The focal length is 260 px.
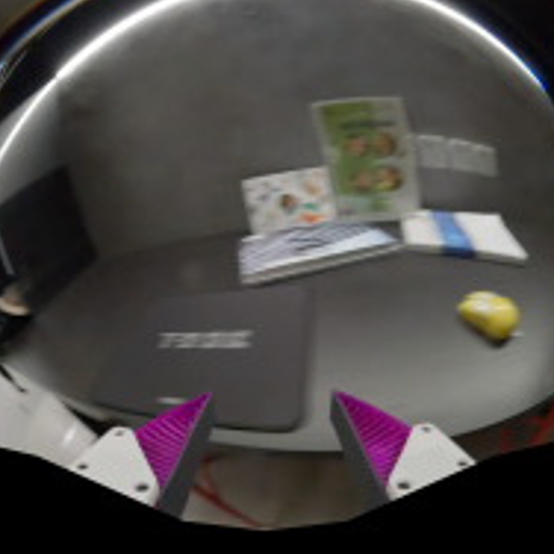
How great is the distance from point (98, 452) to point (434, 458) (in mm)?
127

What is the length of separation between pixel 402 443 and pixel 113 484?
0.366 feet

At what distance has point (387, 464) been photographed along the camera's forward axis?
71 mm

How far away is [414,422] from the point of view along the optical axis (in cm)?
16.9

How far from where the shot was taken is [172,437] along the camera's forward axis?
9.3 cm

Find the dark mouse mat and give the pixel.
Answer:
[187,337]

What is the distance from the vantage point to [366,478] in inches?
2.79

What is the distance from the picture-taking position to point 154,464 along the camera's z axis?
0.070 meters

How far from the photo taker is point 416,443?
2.90 inches

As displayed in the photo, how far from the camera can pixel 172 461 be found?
0.075 meters

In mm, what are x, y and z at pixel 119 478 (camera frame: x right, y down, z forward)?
(-52, 66, 52)

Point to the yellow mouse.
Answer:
(487, 313)

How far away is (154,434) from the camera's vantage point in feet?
0.301

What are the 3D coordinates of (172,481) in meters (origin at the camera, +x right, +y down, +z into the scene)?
(-0.037, 0.073, 0.064)

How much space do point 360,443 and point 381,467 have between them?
0.019m
